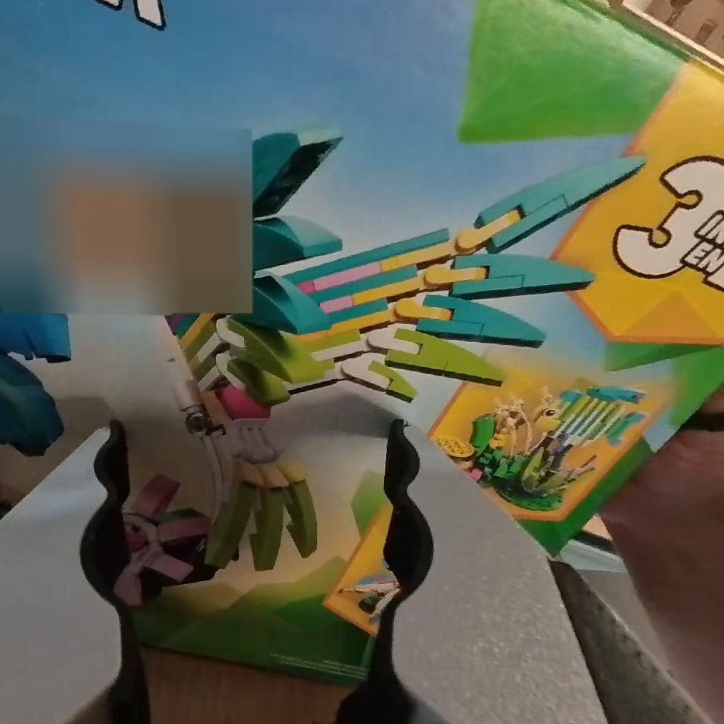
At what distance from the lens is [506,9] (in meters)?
0.112

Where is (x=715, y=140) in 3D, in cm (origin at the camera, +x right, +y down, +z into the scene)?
(6.2, -3.7, 13.1)

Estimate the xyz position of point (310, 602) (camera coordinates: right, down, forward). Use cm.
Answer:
(-1.6, 7.7, 17.0)

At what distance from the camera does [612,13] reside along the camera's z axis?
0.385 ft

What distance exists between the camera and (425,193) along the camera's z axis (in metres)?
0.122

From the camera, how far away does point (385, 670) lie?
0.220 feet

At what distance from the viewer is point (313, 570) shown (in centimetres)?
16.4

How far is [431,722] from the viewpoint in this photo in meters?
0.061

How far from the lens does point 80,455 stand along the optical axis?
10.6 centimetres

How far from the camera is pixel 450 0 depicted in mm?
109

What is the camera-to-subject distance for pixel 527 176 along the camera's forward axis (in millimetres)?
125
